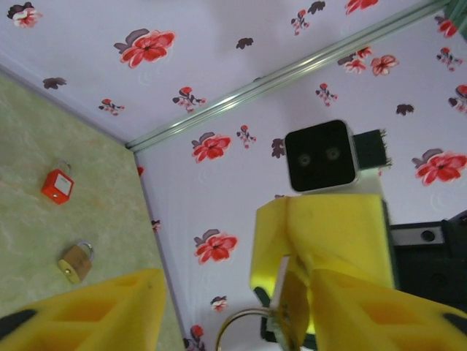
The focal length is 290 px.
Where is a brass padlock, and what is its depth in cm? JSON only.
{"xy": [75, 262], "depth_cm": 43.5}
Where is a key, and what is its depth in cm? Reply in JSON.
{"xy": [283, 316], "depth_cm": 8.1}
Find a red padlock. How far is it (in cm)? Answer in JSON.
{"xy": [57, 186], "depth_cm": 46.1}
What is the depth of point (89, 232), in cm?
51.8
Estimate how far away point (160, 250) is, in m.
0.77
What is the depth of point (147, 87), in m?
0.68
